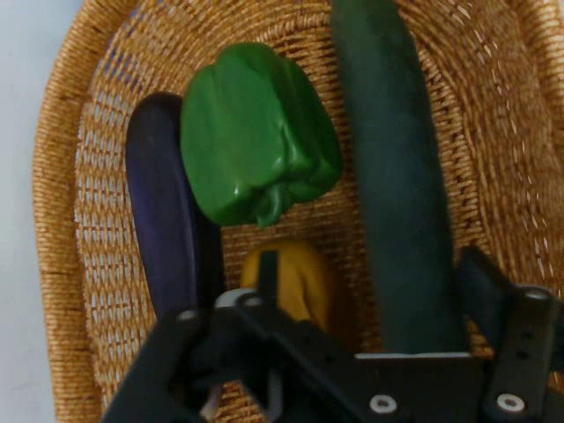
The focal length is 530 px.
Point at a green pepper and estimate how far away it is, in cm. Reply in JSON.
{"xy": [256, 132], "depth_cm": 23.5}
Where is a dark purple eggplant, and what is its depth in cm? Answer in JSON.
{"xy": [163, 221], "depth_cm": 27.4}
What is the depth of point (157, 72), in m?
0.302
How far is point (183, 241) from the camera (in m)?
0.271
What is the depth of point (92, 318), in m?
0.286
